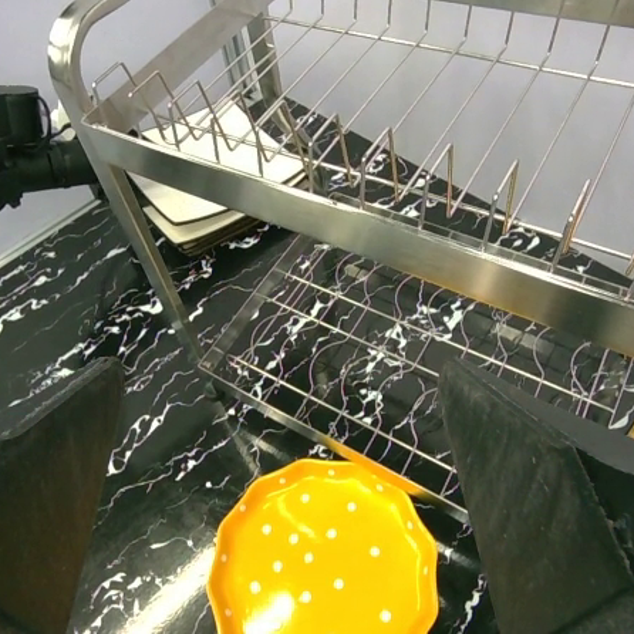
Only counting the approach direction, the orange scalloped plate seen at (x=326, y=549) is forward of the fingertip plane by 6.6 centimetres.
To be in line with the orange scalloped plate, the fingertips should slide 3.8 centimetres to the right.
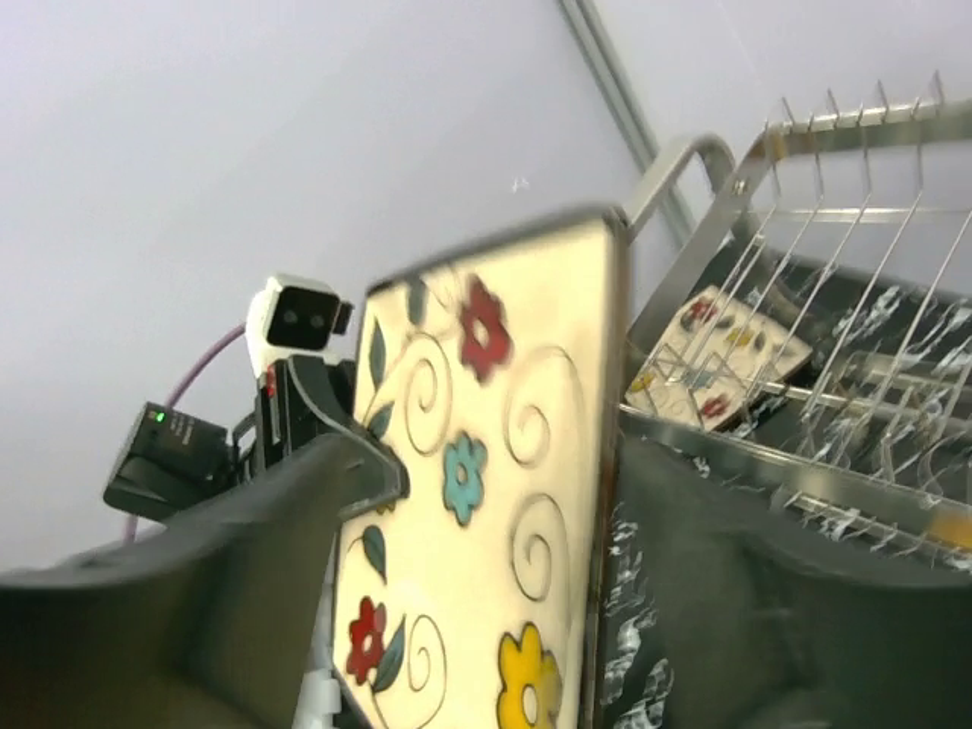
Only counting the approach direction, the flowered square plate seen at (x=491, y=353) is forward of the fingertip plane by 6.4 centimetres.
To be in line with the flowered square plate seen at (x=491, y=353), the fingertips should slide 0.2 centimetres to the right.
